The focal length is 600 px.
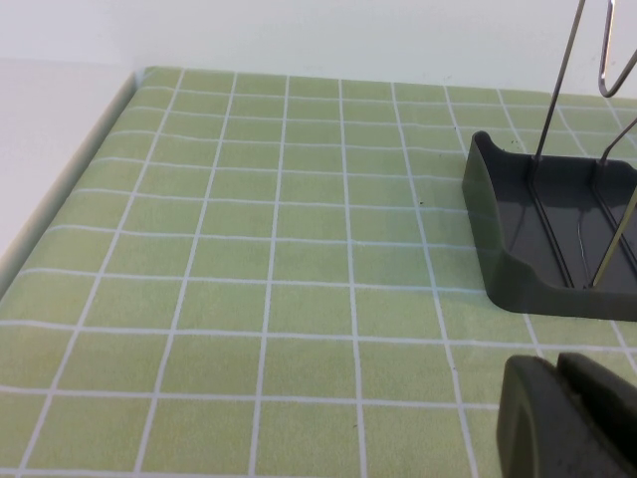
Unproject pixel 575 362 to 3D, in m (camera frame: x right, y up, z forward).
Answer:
(0.046, -0.020, 0.106)

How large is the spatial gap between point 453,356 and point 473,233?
11.5cm

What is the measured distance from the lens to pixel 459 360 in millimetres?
321

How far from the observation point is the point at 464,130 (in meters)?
0.520

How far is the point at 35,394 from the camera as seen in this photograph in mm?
292

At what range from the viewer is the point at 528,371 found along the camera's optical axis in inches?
4.01

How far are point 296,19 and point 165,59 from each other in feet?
0.438

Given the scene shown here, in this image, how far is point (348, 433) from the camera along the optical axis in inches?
11.15

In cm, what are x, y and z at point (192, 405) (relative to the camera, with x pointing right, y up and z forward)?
(-5.9, -7.6, 29.1)

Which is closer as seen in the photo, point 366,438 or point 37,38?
point 366,438

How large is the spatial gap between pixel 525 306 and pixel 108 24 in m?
0.453

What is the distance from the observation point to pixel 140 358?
312 mm

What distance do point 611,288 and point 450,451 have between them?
16.7cm

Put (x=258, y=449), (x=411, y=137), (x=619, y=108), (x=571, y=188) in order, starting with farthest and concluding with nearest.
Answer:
(x=619, y=108) > (x=411, y=137) > (x=571, y=188) > (x=258, y=449)

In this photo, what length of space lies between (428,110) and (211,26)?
21.5cm

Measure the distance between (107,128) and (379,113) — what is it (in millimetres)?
235

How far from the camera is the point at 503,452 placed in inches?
4.36

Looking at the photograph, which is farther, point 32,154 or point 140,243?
point 32,154

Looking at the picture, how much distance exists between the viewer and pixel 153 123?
1.657 feet

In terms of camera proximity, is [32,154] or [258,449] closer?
[258,449]

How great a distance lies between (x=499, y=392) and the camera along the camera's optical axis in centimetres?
30.6

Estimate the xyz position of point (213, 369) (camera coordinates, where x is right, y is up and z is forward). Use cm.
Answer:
(-5.2, -6.3, 30.8)

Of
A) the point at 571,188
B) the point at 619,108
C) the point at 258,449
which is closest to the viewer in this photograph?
the point at 258,449
